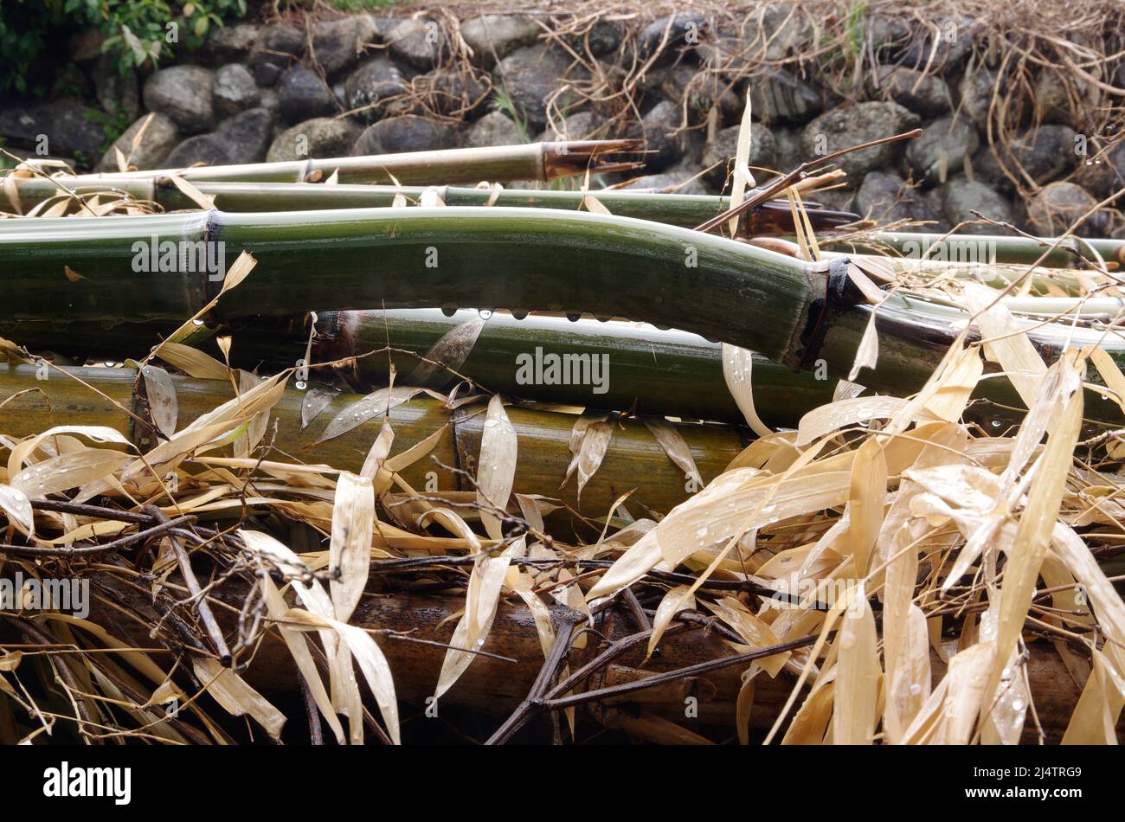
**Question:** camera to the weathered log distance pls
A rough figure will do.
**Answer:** 83 centimeters.

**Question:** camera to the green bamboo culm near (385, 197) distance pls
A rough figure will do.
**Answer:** 129 centimeters.

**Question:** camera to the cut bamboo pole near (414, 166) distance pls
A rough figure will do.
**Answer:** 145 centimeters.

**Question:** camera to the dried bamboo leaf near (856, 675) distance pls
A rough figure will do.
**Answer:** 73 centimeters.

